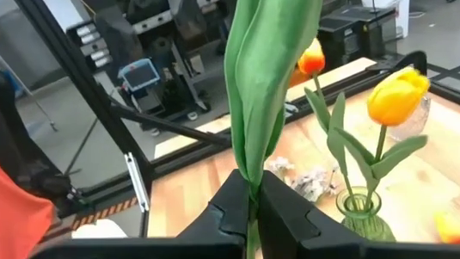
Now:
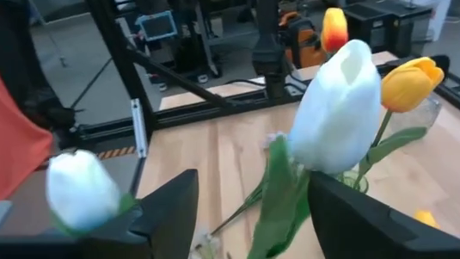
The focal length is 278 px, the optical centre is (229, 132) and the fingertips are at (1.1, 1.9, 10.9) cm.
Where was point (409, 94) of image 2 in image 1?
[400, 107]
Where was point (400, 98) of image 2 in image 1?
[391, 113]
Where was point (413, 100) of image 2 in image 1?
[405, 112]
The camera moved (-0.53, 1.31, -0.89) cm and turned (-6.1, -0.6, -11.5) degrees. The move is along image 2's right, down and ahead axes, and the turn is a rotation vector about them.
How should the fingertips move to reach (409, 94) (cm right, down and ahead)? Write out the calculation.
Same point in image 1: (400, 107)
Lens distortion: small
Corrected for the turn = (400, 107) rotated by (6.1, 0.6, 11.5) degrees = (410, 112)
Disparity in y = 112 − 94 = 18 px
Pixels from centre = 112 − 132 = -20 px
Depth = (focal length × move down − pixels from centre × move ahead) / disparity = (278 × 1.31 − (-20) × (-0.89)) / 18 = (364.18 − 17.8) / 18 = 346.38 / 18 = 19.2 cm
Right of the camera ≈ 12.6 cm
Down from the camera ≈ -2.6 cm
Offset = (right, down, depth) − fingertips = (12.6, -2.6, 19.2) − (1.1, 1.9, 10.9) = (11.5, -4.5, 8.3) cm
Between the fingers? no
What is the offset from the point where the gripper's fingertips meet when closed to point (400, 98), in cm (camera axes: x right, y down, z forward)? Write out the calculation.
Same point in image 1: (391, 113)
Lens distortion: small
Corrected for the turn = (391, 113) rotated by (6.1, 0.6, 11.5) degrees = (400, 117)
Disparity in y = 117 − 98 = 19 px
Pixels from centre = 117 − 132 = -15 px
Depth = (focal length × move down − pixels from centre × move ahead) / disparity = (278 × 1.31 − (-15) × (-0.89)) / 19 = (364.18 − 13.35) / 19 = 350.83 / 19 = 18.5 cm
Right of the camera = (x − centre x) × depth / focal length = (400 − 229) × 18.5 / 278 = 11.4 cm
Down from the camera = (y − centre y) × depth / focal length = (98 − 132) × 18.5 / 278 = -2.3 cm
Offset = (right, down, depth) − fingertips = (11.4, -2.3, 18.5) − (1.1, 1.9, 10.9) = (10.3, -4.2, 7.6) cm
Between the fingers? no
